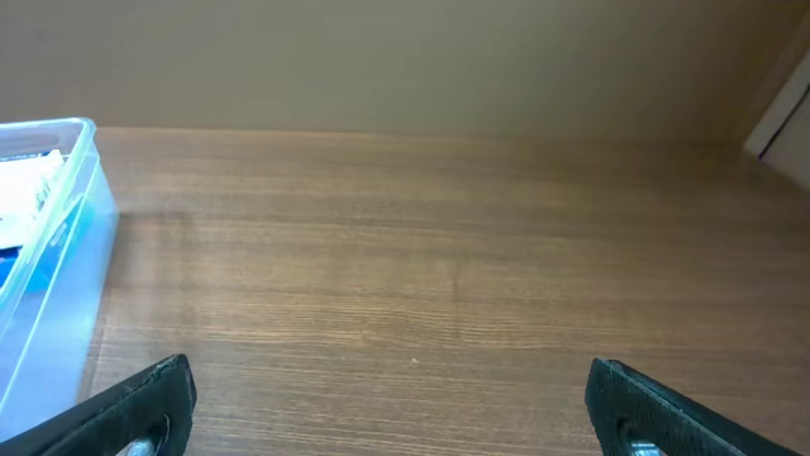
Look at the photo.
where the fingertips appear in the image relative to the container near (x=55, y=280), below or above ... Below.
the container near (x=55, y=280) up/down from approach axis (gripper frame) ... Down 65 millimeters.
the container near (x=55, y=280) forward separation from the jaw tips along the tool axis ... 144 millimeters.
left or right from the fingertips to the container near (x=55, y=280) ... Left.
